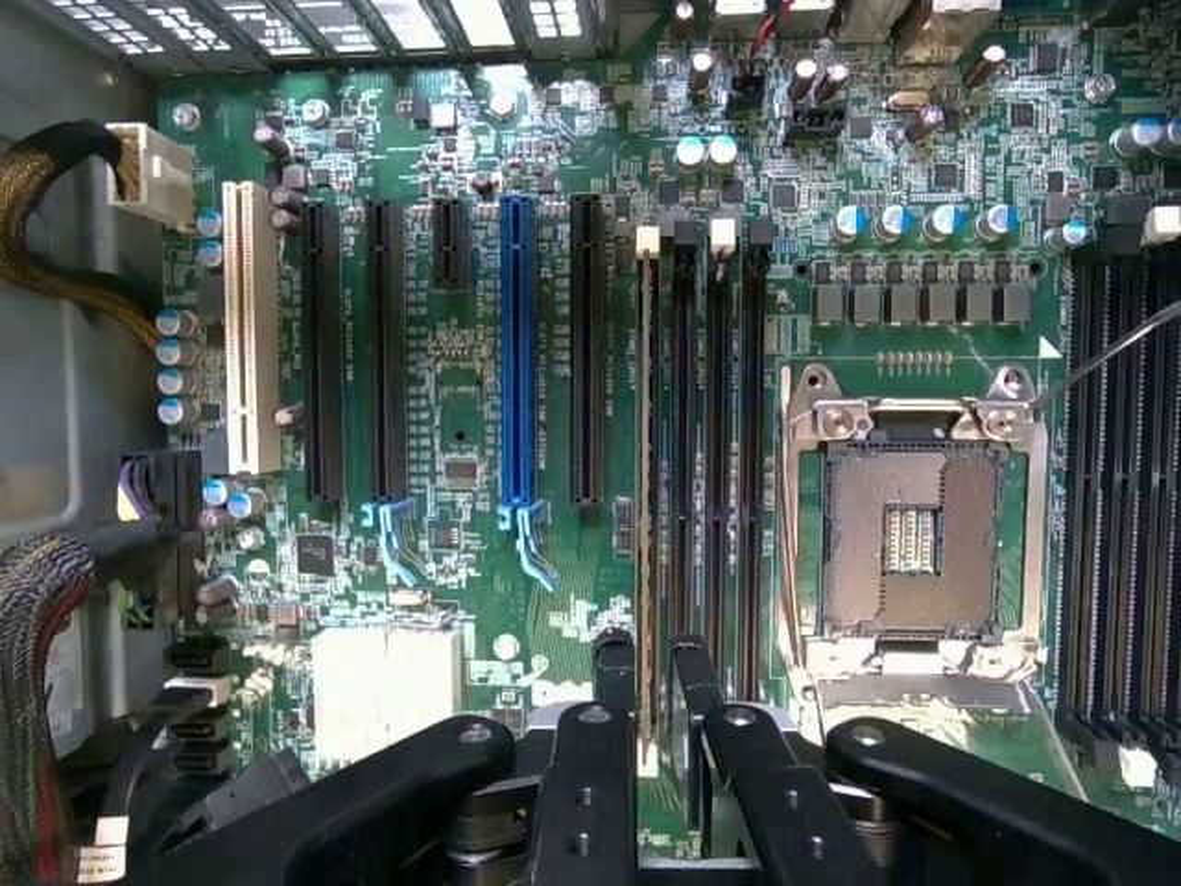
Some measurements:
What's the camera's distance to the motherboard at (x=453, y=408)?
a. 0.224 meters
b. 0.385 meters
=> a. 0.224 meters
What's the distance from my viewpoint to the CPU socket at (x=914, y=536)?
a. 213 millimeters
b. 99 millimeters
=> a. 213 millimeters
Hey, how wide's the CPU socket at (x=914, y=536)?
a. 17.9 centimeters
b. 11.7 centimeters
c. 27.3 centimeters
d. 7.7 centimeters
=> d. 7.7 centimeters
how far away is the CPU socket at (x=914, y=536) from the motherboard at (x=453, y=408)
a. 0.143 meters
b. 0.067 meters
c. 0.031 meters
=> a. 0.143 meters
